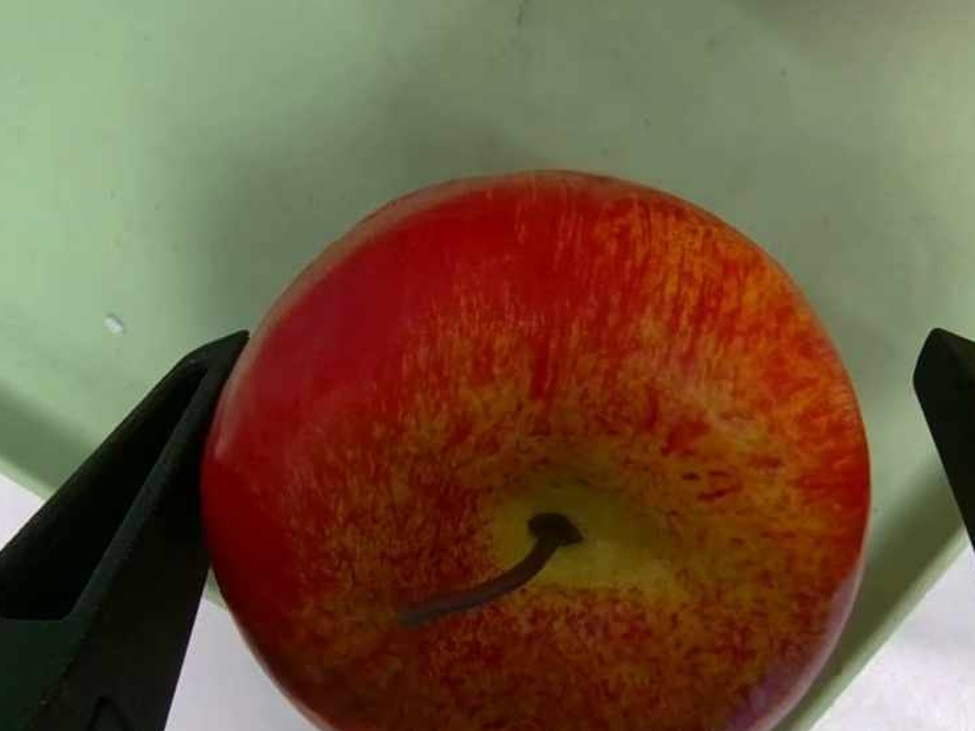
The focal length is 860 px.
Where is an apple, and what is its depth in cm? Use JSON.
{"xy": [535, 454], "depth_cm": 8.3}
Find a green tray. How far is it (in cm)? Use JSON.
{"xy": [36, 127], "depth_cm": 14.5}
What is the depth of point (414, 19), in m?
0.137
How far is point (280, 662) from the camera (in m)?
0.094
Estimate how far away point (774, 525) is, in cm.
8.5
